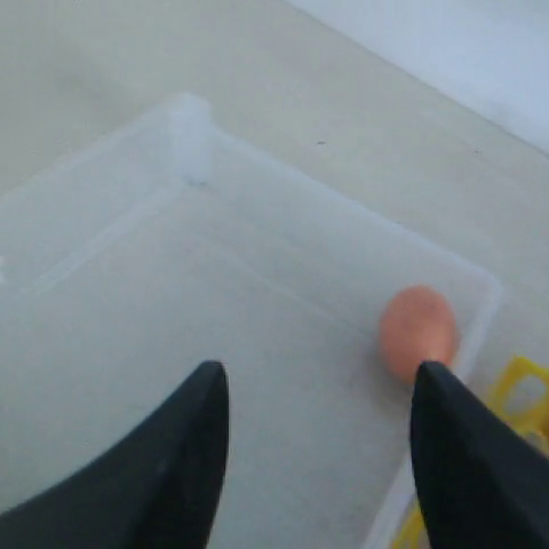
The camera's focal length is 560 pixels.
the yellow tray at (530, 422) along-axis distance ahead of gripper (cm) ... 13.4
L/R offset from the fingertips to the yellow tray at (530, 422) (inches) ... right 4.1
